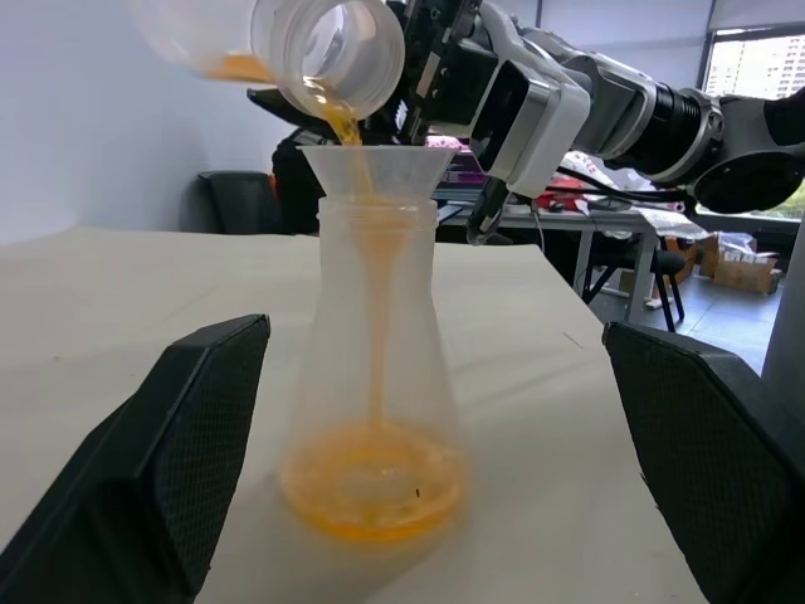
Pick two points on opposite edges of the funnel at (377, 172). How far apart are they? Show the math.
Physical size ≈ 4.2 cm
Opposite edges: (313, 172), (443, 172)
Size in the image = 443 - 313 = 130 px
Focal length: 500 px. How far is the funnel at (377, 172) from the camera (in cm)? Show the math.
Distance = focal length × physical size / size in the image = 500 × 4.2 / 130 = 16.2 cm
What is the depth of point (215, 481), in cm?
7.3
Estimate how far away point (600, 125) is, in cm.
28.9
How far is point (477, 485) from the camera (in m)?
0.221
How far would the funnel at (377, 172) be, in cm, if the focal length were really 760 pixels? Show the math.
Distance = focal length × physical size / size in the image = 760 × 4.2 / 130 = 24.6 cm
